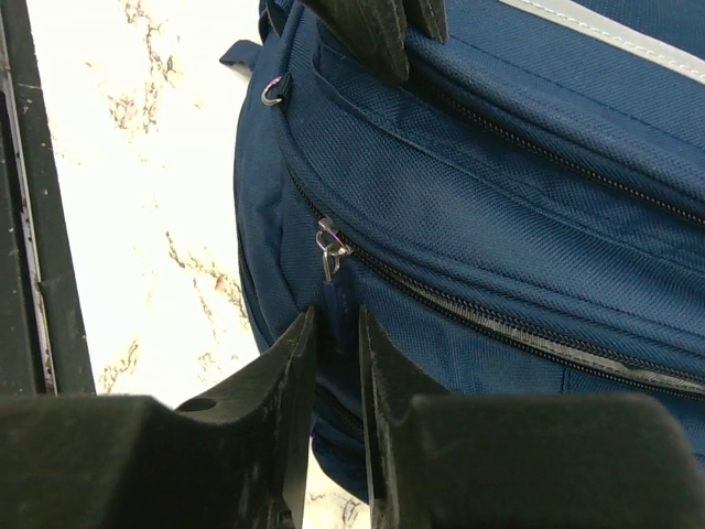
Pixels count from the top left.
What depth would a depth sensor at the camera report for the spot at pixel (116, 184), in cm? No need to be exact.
Approximately 31 centimetres.

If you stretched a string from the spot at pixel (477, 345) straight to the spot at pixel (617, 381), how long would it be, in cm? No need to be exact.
About 5 centimetres apart.

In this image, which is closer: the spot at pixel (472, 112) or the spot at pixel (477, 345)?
The closer one is the spot at pixel (472, 112).

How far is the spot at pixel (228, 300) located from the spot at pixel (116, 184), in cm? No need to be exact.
About 13 centimetres, straight-line.

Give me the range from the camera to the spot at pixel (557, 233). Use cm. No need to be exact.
Approximately 12 centimetres.

